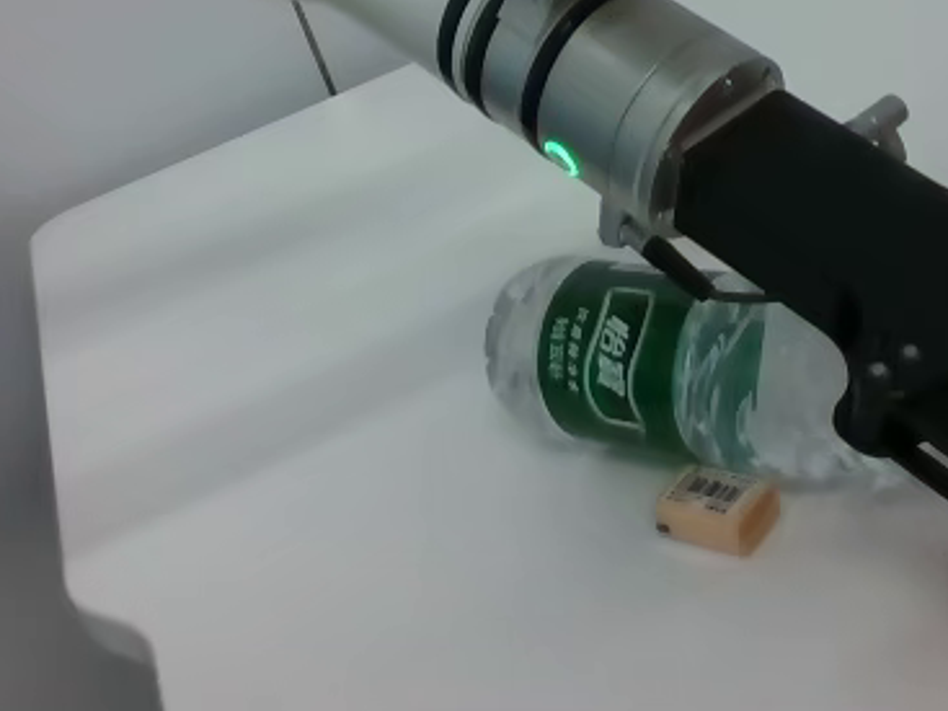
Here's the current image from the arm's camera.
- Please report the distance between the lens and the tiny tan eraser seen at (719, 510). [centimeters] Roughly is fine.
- The tiny tan eraser seen at (719, 510) sits about 45 centimeters away.
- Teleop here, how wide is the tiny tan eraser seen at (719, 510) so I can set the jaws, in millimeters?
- 23 millimeters or so.
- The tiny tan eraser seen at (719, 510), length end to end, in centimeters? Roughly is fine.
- Maybe 3 centimeters.
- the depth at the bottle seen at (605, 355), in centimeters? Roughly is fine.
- Maybe 48 centimeters.
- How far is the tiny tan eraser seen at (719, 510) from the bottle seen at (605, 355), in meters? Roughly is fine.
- Approximately 0.06 meters.
